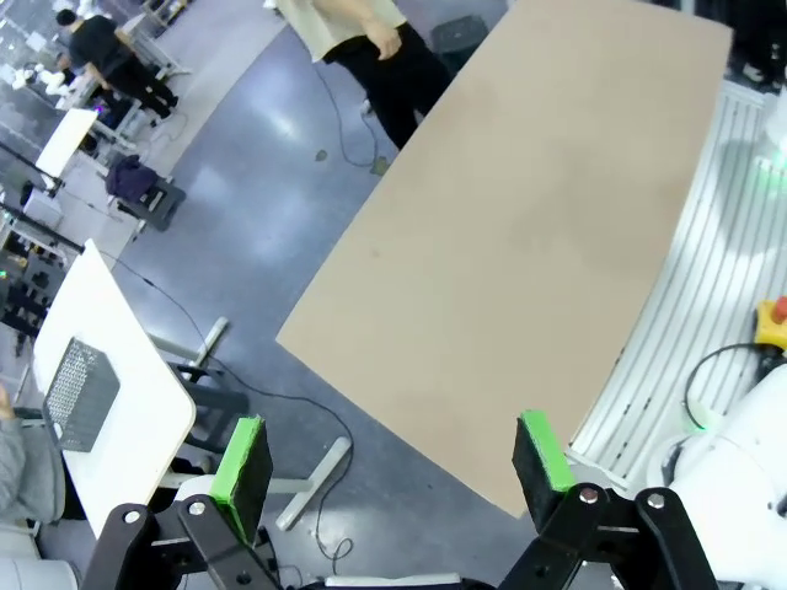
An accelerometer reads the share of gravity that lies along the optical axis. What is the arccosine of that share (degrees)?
33 deg

